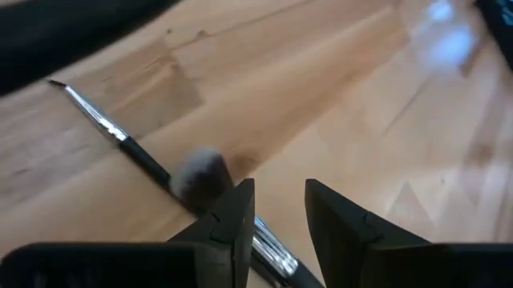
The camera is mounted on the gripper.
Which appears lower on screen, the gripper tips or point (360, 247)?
point (360, 247)
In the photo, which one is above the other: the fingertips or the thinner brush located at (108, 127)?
the thinner brush located at (108, 127)
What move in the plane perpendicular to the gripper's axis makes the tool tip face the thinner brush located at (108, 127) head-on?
left 7.3 centimeters, then up 2.6 centimeters
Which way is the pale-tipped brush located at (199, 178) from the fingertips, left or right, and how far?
left 3.8 centimeters
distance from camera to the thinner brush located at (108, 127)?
10.9 centimeters
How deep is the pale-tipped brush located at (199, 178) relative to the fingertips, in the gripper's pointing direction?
1.3 centimeters
